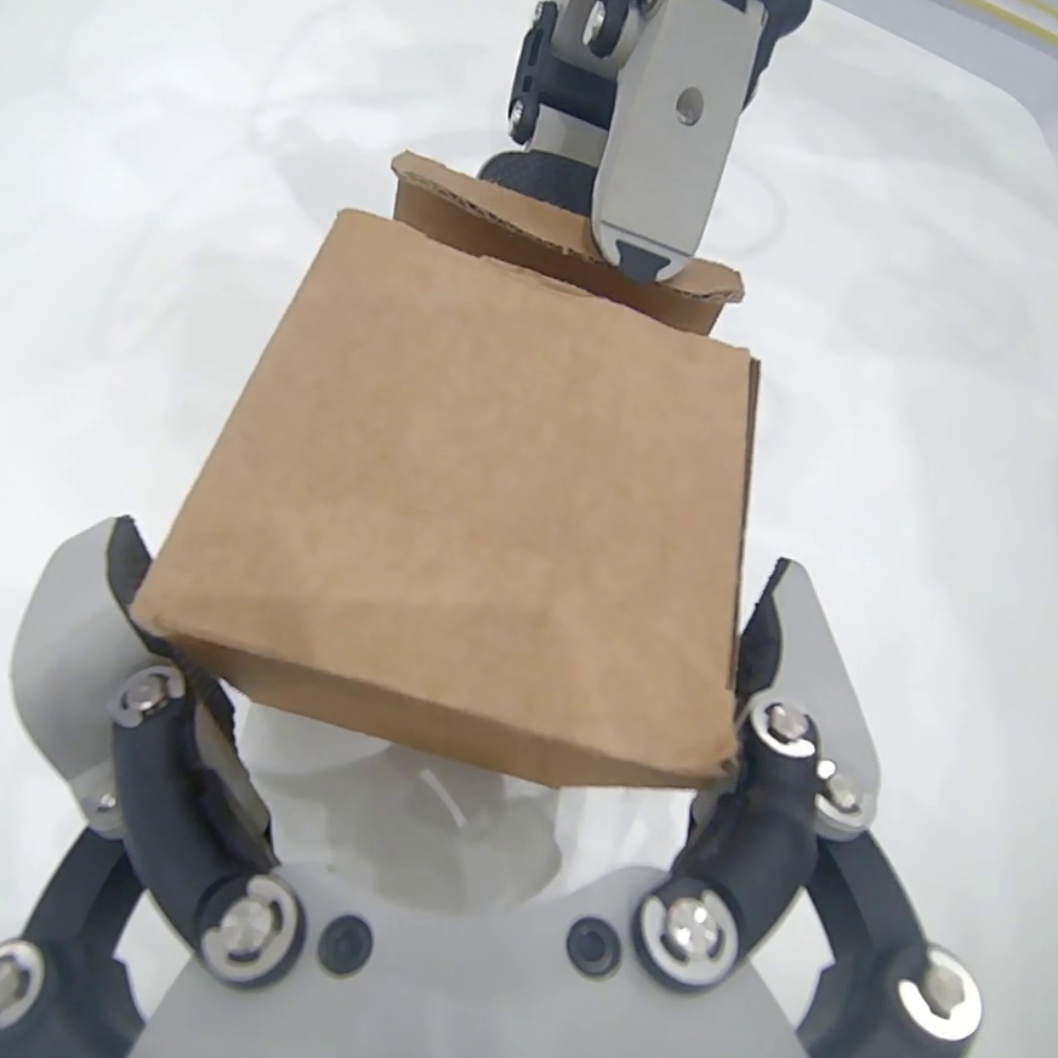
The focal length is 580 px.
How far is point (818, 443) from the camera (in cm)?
20.9
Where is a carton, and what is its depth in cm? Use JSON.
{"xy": [477, 519], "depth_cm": 8.0}
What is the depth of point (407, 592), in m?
0.07
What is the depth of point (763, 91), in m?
0.30
